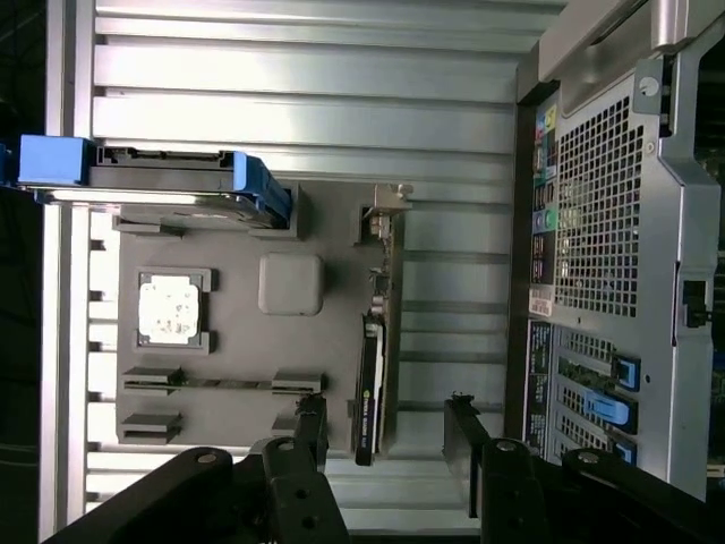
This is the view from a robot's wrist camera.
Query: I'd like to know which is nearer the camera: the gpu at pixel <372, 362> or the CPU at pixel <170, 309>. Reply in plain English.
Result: Between the gpu at pixel <372, 362> and the CPU at pixel <170, 309>, the lens is nearest to the gpu.
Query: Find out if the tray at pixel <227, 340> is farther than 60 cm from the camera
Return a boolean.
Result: False
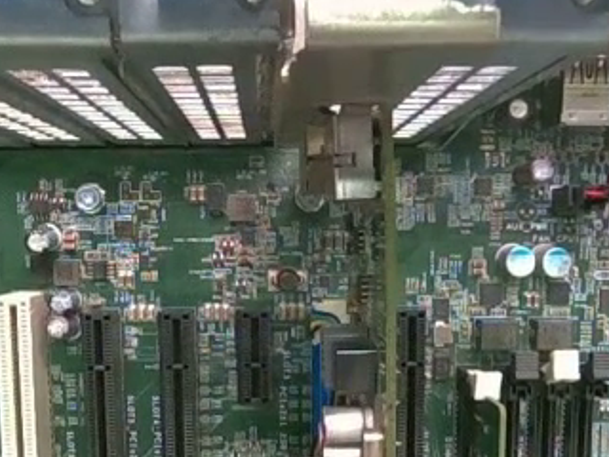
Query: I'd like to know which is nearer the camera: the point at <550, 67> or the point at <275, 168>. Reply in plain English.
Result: Between the point at <550, 67> and the point at <275, 168>, the lens is nearest to the point at <550, 67>.
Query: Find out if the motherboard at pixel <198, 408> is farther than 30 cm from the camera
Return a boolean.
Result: False
